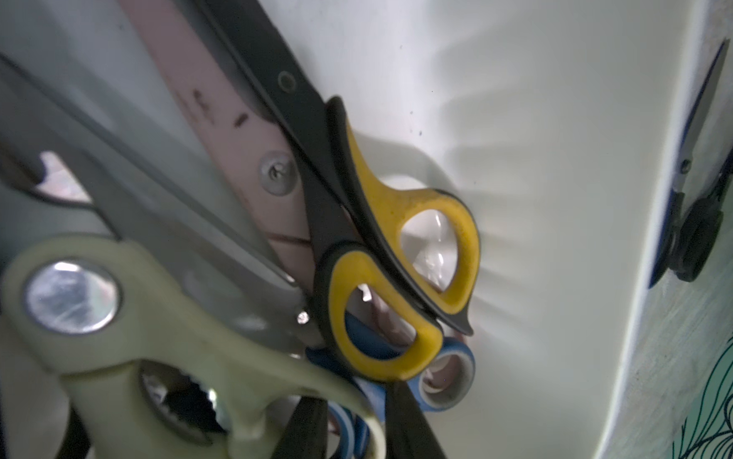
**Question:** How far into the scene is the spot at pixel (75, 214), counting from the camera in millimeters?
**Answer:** 58

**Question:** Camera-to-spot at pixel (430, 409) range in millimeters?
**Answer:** 109

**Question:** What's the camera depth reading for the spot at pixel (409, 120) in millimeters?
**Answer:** 95

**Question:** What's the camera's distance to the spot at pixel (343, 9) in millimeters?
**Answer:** 79

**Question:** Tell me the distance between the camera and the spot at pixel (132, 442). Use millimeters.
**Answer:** 64

